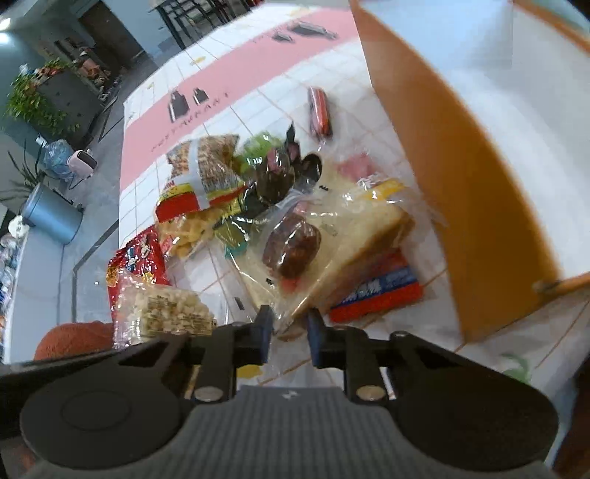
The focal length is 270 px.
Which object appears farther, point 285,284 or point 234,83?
point 234,83

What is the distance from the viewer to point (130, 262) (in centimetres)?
25.1

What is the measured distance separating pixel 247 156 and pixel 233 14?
363.2 cm

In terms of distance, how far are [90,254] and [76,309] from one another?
29.0 centimetres

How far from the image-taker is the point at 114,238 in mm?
1082

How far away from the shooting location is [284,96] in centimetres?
32.4

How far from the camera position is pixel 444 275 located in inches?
6.47

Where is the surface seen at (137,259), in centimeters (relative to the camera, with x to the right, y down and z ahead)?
(-15.6, 1.1, 24.9)

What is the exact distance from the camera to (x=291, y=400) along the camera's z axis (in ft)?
0.18

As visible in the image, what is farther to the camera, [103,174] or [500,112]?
[103,174]

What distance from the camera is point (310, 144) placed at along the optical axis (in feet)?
0.87

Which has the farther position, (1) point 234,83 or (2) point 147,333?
(1) point 234,83

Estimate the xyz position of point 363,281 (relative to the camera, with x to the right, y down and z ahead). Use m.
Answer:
(0.043, 0.019, 0.159)

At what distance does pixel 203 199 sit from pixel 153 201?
16.8 centimetres

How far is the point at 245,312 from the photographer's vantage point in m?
0.21

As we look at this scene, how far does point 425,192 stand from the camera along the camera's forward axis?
182mm

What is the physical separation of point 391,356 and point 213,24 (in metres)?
4.18
